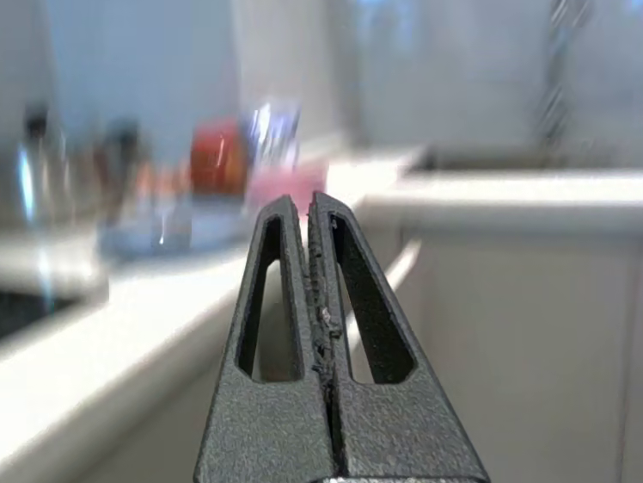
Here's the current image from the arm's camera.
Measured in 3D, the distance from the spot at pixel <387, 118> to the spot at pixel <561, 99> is 0.39 meters.
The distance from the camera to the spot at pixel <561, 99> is 1.29 meters.
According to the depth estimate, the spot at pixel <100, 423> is 0.36 meters from the camera.
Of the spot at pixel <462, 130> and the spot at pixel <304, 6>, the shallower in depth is the spot at pixel <304, 6>.
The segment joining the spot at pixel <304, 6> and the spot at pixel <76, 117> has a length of 0.49 meters.
